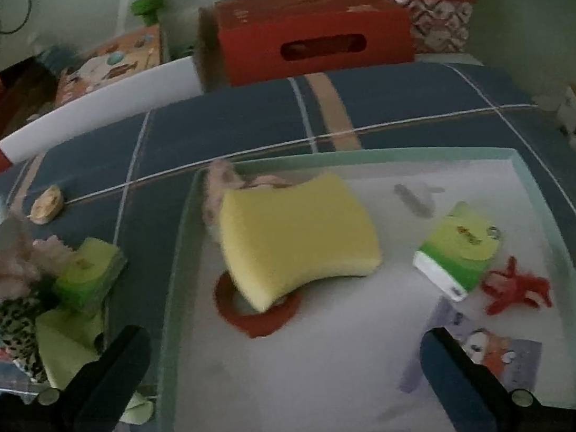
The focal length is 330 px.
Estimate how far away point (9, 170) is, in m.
0.397
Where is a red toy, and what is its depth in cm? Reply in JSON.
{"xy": [517, 288], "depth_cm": 17.6}
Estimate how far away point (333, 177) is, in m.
0.225
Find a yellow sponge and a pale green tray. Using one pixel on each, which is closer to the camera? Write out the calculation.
Yellow sponge: at (296, 239), depth: about 19.4 cm
Pale green tray: at (505, 190), depth: about 24.3 cm
Compare the depths: 19.4 < 24.3
Closer: yellow sponge
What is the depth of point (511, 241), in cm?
21.8
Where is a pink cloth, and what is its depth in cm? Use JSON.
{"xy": [223, 178], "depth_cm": 22.8}
